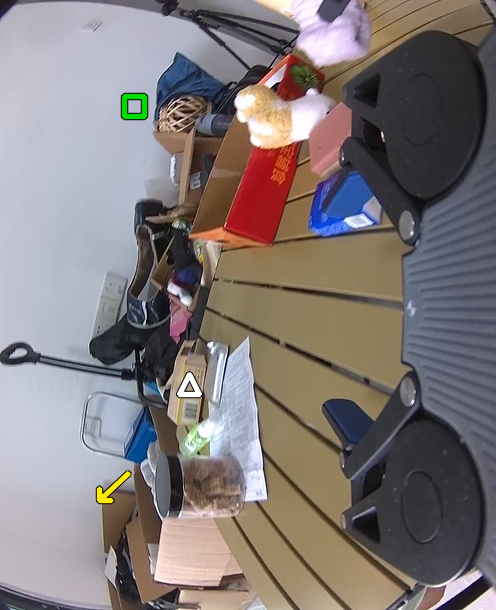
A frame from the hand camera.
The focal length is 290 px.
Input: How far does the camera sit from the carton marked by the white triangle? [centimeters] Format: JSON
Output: {"result_cm": 46.4}
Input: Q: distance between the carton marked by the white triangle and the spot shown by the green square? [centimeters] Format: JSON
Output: {"result_cm": 115.3}
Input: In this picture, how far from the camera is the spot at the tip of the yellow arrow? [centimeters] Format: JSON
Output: {"result_cm": 99.9}
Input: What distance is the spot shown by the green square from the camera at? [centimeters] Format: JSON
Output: {"result_cm": 91.0}
